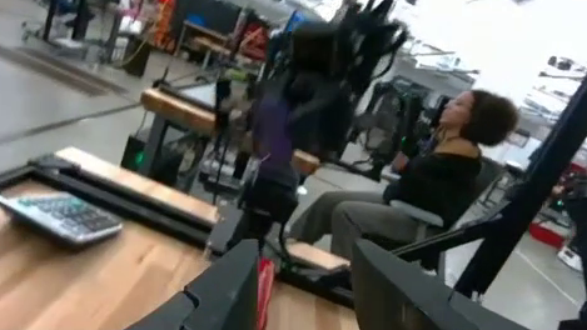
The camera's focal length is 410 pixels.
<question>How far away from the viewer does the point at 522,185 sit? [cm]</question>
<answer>61.8</answer>
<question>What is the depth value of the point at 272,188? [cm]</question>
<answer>63.3</answer>
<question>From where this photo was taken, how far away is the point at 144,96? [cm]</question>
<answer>169.0</answer>
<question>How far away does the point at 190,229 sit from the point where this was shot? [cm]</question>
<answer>68.2</answer>
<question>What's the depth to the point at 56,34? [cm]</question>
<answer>525.5</answer>
